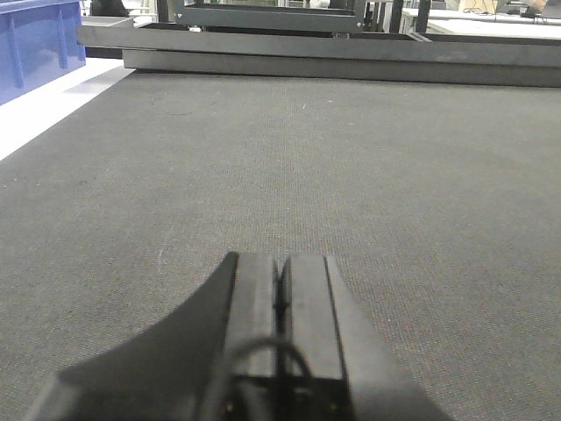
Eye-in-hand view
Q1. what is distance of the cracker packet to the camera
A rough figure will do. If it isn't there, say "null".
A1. null

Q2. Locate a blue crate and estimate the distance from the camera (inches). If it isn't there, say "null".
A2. x=35, y=48, 35 inches

